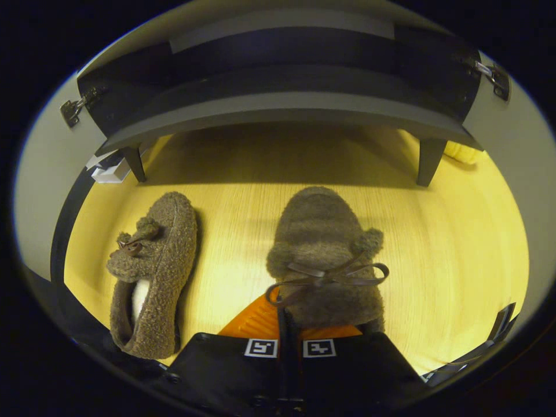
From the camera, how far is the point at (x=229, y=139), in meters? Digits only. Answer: 0.293
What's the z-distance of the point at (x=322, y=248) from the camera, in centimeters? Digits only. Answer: 12.3
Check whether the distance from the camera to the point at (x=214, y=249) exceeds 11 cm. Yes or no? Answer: Yes
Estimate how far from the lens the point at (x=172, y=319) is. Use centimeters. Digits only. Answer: 12.3
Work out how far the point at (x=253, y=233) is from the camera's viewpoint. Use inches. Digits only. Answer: 7.6
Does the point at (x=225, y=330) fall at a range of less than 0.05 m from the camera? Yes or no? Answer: No
